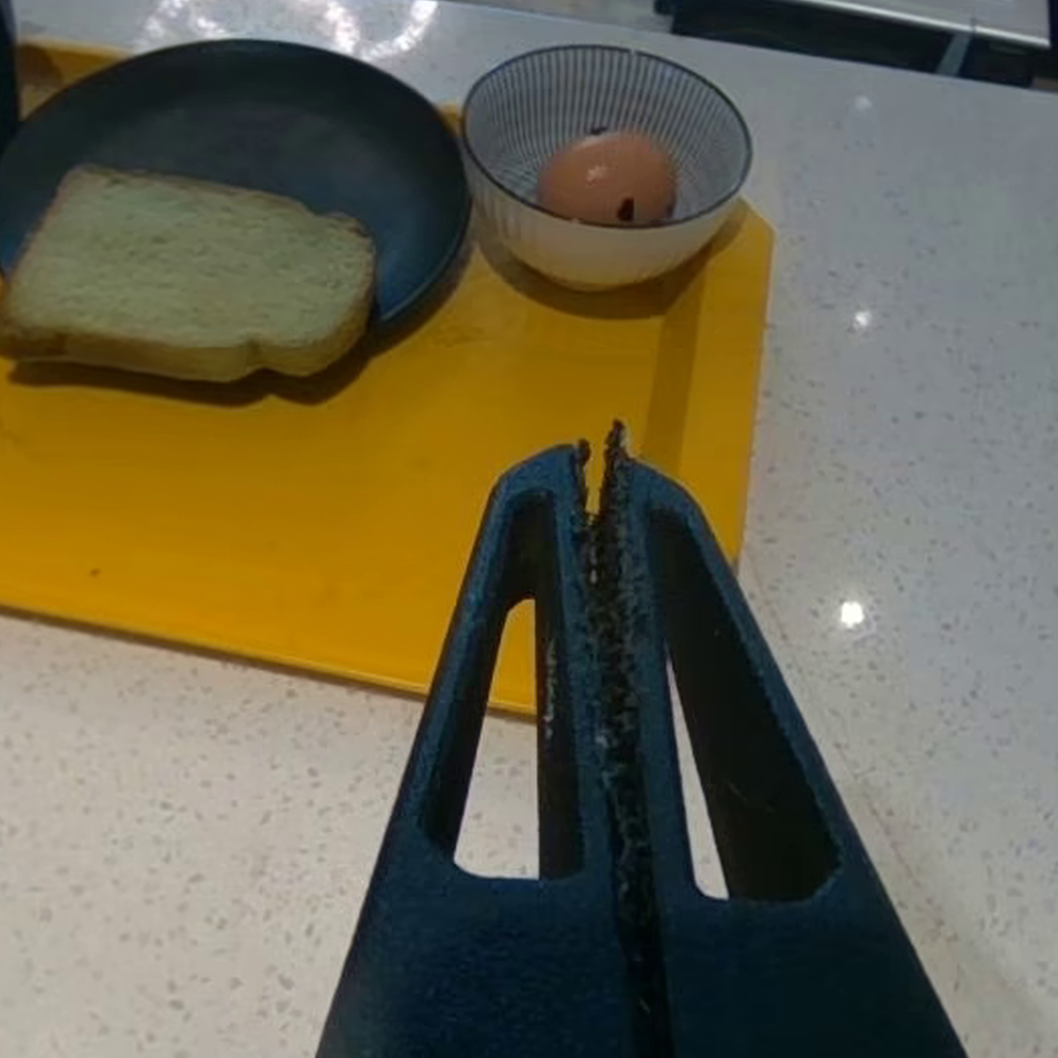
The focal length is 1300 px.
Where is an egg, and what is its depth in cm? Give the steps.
Pixel: (604, 186)
Endpoints: (544, 170), (676, 183)
Size in the image = √((676 - 544)² + (183 - 170)²) = 133 px
Real size ≈ 5.4 cm
Distance from the camera = focal length · real size / size in the image = 1300 · 5.4 / 133 = 52.8 cm
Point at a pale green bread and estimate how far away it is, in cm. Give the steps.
Pixel: (182, 277)
Endpoints: (21, 258), (369, 300)
Size in the image = √((369 - 21)² + (300 - 258)²) = 351 px
Real size ≈ 13.5 cm
Distance from the camera = focal length · real size / size in the image = 1300 · 13.5 / 351 = 50.0 cm
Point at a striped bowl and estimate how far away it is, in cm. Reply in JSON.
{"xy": [568, 89], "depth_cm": 54.1}
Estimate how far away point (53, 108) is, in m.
0.566
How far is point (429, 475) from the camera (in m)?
0.482
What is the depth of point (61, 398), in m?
0.499
